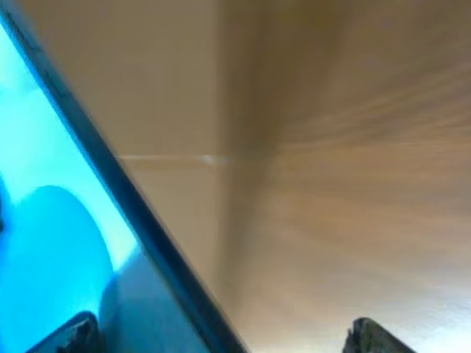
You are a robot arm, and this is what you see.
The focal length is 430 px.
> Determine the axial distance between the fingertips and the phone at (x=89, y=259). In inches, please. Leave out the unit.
0.5
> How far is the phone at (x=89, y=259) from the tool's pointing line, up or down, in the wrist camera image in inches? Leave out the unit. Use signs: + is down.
-0.4
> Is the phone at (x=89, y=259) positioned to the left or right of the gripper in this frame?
left
